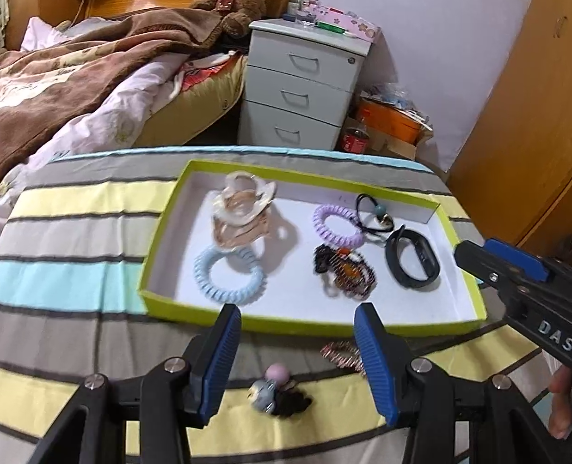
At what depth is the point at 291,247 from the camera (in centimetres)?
24.8

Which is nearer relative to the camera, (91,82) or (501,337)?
(501,337)

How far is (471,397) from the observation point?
2.41 inches

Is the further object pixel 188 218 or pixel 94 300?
pixel 188 218

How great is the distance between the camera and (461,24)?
0.843 meters

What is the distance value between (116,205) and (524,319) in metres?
0.324

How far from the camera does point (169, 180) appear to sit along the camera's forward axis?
0.916ft

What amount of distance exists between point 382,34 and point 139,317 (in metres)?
1.383

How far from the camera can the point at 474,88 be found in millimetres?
1017

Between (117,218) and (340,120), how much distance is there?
0.871m

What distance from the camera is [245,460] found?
13.1 cm

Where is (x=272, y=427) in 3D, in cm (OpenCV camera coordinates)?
(-1.0, 12.4, 15.0)

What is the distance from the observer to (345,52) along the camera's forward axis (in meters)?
0.756

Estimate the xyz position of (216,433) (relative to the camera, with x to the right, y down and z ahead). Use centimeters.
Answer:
(-4.4, 12.4, 14.0)

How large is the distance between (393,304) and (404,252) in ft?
0.220

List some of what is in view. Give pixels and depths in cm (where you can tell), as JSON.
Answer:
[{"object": "black cord tie", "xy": [372, 212]}, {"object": "striped cloth", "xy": [70, 243], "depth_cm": 20.4}, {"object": "pink comb clip", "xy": [342, 355], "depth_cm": 18.9}, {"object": "blue coil tie", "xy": [229, 272]}, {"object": "green-rimmed white tray", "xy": [300, 325], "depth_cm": 17.5}, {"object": "brown blanket", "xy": [22, 94]}]

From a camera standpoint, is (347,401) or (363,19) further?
(363,19)

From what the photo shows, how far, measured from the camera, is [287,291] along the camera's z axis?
0.218 metres
